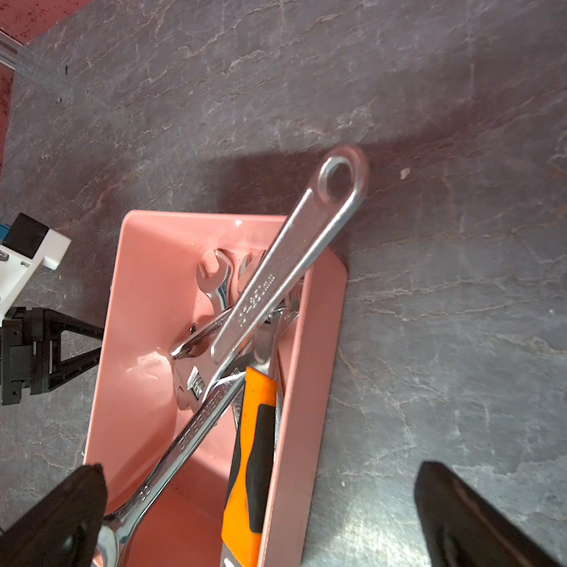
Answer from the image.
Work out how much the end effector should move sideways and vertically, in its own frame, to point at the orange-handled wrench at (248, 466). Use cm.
left 0.5 centimetres; down 8.8 centimetres
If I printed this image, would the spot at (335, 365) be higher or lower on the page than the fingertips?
higher
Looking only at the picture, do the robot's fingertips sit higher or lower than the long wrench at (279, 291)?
lower
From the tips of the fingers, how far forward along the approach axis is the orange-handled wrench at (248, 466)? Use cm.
7.4 centimetres
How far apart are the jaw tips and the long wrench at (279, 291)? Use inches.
4.0 inches
